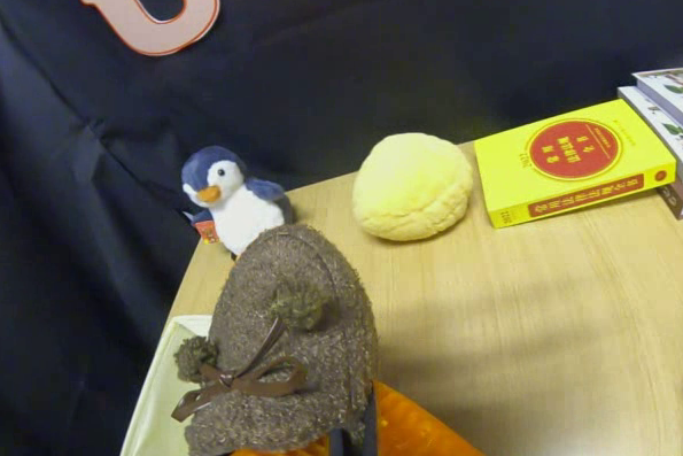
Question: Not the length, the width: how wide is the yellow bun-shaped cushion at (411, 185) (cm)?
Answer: ~15.7 cm

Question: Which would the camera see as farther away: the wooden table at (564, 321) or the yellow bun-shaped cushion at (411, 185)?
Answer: the yellow bun-shaped cushion

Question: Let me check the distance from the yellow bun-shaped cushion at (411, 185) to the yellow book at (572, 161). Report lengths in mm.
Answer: ~230 mm

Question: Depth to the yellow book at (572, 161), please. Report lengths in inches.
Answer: ~17.5 in

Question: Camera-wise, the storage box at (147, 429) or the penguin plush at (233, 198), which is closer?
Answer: the storage box

